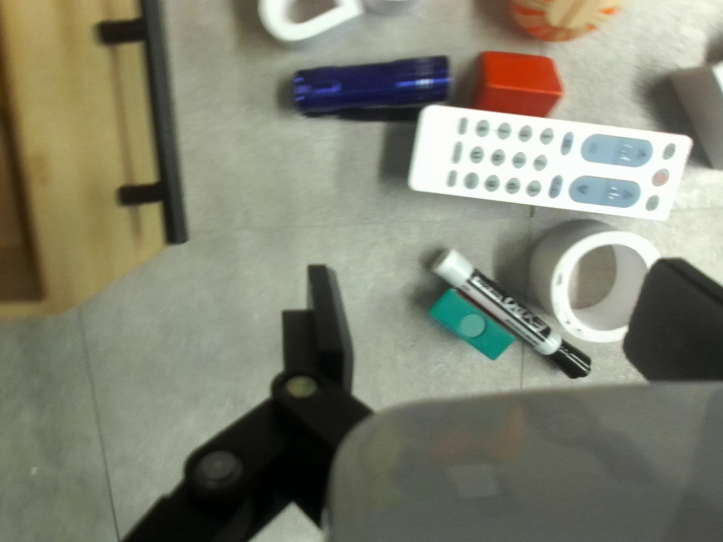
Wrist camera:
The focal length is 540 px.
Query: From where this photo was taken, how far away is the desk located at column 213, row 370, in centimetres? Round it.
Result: The camera is 39 cm from the desk located at column 213, row 370.
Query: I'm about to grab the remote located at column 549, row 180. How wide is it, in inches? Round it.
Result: roughly 2 in
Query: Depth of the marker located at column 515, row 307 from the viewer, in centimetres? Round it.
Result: 34 cm.
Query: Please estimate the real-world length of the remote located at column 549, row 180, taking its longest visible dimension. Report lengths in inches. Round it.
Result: It comes to about 6 in.
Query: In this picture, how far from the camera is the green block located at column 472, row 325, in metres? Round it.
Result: About 0.34 m.
